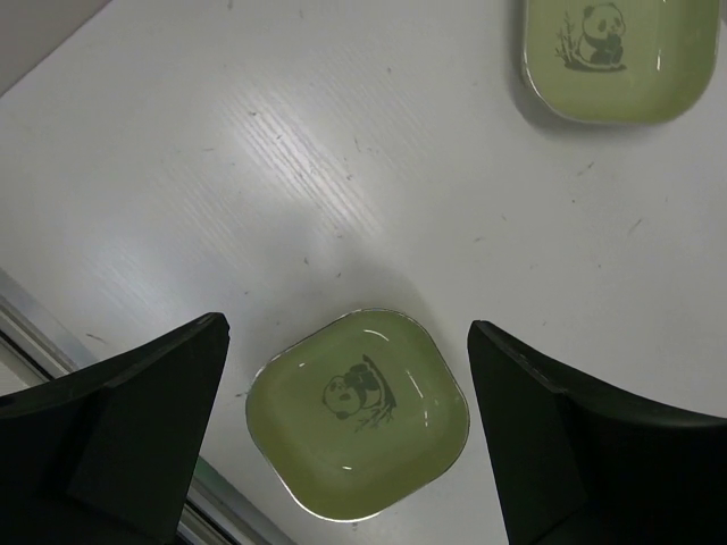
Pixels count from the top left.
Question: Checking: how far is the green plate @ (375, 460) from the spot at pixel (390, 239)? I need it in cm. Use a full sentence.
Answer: The green plate @ (375, 460) and the spot at pixel (390, 239) are 17.5 cm apart.

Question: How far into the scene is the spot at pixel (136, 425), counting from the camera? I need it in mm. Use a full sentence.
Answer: The spot at pixel (136, 425) has a depth from the camera of 93 mm.

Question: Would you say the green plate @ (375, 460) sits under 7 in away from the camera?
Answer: no

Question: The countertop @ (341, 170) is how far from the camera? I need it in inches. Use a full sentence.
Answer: The countertop @ (341, 170) appears at a camera distance of 12.7 in.

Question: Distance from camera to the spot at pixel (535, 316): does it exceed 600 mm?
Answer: no

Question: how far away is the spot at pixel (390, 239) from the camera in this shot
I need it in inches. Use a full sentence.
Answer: The spot at pixel (390, 239) sits 13.1 in from the camera.

